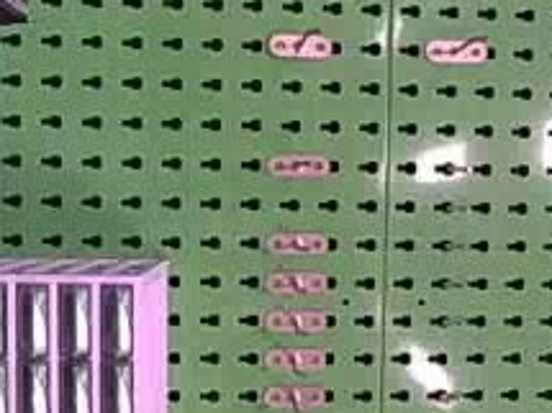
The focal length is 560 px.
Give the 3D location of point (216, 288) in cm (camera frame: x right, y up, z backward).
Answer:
(-7.5, -10.6, -71.0)

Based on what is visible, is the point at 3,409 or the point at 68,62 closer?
the point at 3,409

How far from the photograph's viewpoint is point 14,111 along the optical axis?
2.303ft

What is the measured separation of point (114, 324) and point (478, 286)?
1.537ft

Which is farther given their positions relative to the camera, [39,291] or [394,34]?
[394,34]

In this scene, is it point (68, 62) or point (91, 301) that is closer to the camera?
point (91, 301)

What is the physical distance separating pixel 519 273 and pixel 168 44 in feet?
1.790

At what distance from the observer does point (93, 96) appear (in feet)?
2.306

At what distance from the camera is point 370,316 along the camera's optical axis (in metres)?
0.732

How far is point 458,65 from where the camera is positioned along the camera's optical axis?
2.329 feet

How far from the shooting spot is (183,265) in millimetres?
709

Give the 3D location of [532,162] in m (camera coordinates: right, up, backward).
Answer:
(0.335, 0.057, -0.714)

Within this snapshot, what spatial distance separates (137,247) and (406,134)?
382 mm

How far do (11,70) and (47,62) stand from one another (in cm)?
4.5

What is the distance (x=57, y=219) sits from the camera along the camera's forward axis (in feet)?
2.312

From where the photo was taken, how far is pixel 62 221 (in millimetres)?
705

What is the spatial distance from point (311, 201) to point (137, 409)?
321 mm

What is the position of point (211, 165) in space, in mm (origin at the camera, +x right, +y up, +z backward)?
(-83, 53, -727)

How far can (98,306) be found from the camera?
553mm

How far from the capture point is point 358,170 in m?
0.710

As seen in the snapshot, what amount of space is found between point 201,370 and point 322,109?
37.0 centimetres
